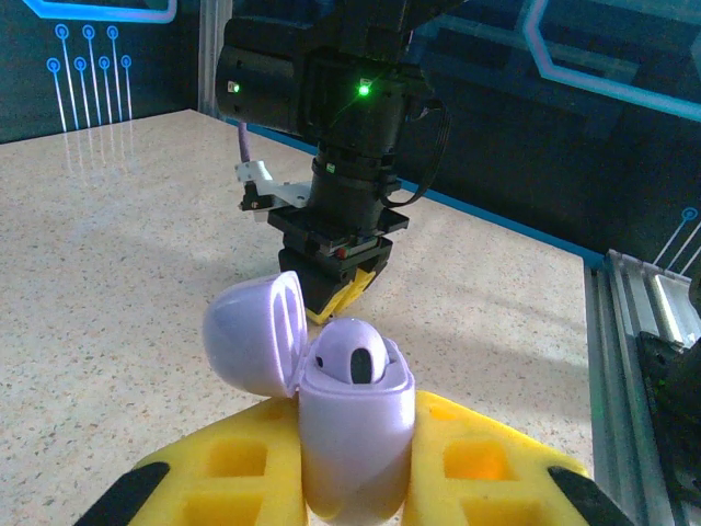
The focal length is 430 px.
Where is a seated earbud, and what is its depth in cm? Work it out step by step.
Location: (353, 356)
Opposite edges: (312, 350), (386, 350)
Span in pixels = 386 − 312 = 74 px
Actual span ≈ 1.3 cm
Depth = focal length × actual span / span in pixels = 430 × 1.3 / 74 = 7.6 cm
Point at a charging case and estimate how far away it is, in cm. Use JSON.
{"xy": [356, 422], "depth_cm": 6.5}
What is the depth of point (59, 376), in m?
0.28
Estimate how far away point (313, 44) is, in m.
0.26
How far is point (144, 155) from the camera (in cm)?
57.7
